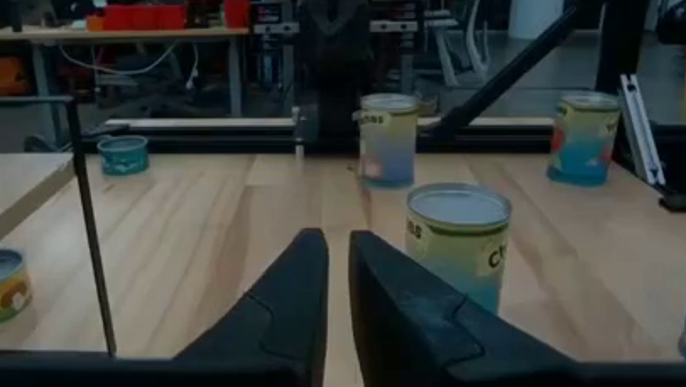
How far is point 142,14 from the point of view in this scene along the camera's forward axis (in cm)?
285.7

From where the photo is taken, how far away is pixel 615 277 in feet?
1.582

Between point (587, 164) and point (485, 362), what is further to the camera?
point (587, 164)

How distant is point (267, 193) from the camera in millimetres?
632

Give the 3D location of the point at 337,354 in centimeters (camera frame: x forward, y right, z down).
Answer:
(38.2, -0.5, 11.0)

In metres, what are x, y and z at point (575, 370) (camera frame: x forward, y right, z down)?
(0.041, 0.016, 0.013)

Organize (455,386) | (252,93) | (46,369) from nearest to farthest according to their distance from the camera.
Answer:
(46,369)
(455,386)
(252,93)

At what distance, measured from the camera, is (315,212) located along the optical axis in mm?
585

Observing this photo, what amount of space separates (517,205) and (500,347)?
57.0 cm

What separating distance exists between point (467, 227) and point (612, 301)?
0.609 ft

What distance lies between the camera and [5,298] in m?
0.396

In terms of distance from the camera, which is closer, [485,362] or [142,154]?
[485,362]

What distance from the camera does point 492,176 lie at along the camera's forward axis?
687 mm

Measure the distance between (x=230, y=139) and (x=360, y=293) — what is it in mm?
703

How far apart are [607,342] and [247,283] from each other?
27.2 cm

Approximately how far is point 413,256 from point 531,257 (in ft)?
0.617

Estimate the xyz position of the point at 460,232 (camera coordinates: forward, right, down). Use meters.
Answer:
(0.345, 0.071, 0.023)

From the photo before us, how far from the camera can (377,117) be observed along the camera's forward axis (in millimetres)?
613

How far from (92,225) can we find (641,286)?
0.428 m

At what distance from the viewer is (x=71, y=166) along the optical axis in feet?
0.984

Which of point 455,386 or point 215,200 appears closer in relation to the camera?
point 455,386

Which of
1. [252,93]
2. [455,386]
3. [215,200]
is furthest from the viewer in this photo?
[252,93]

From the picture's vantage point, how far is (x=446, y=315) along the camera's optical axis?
0.237ft
